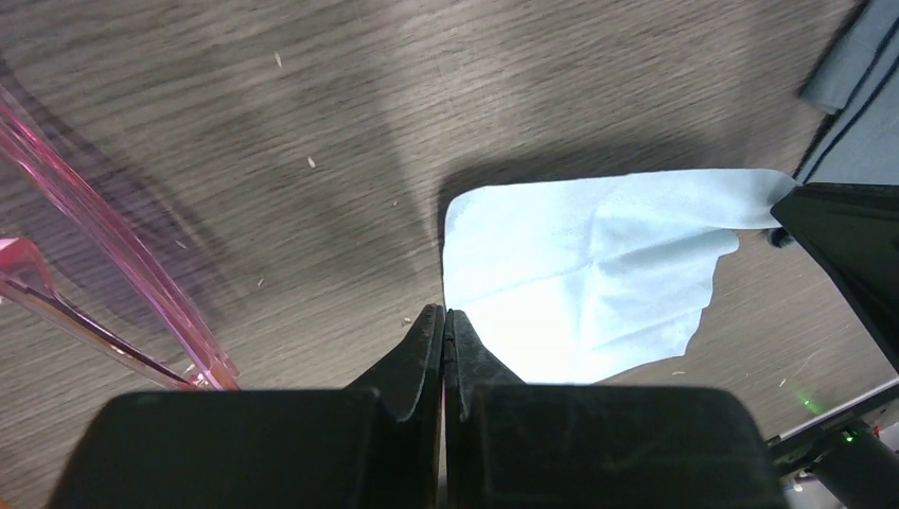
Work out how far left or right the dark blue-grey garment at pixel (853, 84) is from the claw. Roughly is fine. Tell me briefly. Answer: About 0.15 metres right.
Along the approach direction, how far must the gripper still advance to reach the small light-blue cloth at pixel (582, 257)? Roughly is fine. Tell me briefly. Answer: 0.03 metres in the pointing direction.
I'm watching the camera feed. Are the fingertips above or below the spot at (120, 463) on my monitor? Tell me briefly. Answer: In the photo, the fingertips are above the spot at (120, 463).
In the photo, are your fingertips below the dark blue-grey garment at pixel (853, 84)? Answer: Yes.
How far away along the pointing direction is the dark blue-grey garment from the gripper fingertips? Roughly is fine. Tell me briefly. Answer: About 0.08 metres.
